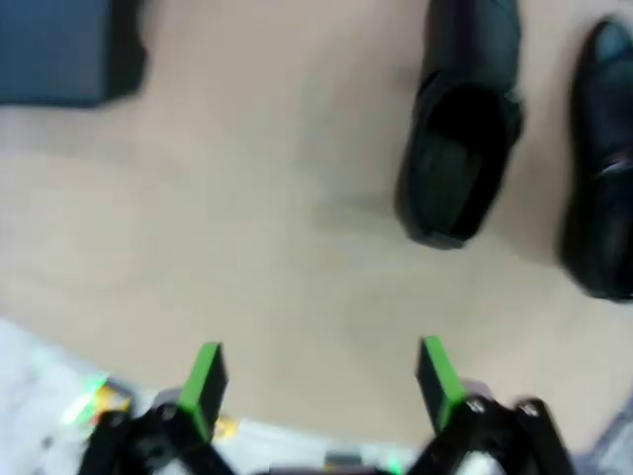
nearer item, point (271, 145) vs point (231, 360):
point (271, 145)
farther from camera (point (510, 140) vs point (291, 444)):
point (291, 444)
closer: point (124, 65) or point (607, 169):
point (607, 169)
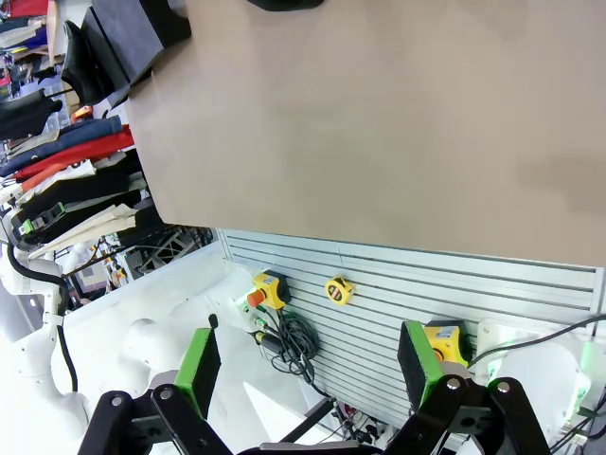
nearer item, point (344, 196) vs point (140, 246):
point (344, 196)
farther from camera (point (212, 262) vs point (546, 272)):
point (212, 262)
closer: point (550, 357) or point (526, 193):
point (526, 193)
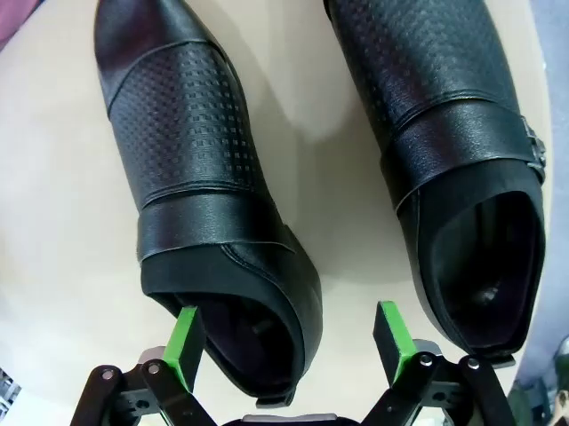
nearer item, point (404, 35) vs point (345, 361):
point (404, 35)
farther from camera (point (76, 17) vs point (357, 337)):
point (357, 337)
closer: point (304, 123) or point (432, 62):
point (432, 62)
